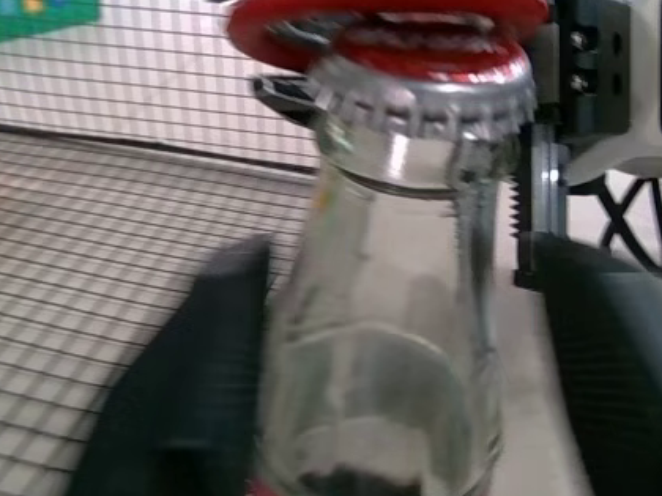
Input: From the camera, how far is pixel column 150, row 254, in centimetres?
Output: 32.1 centimetres
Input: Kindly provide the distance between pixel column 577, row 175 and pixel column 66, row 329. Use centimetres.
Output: 21.6 centimetres
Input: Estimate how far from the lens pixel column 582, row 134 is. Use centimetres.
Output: 15.0 centimetres
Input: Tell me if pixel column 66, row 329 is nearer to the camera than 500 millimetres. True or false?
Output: True
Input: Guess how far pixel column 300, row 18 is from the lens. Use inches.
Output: 3.0 inches
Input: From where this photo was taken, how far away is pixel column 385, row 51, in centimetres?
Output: 7.5 centimetres
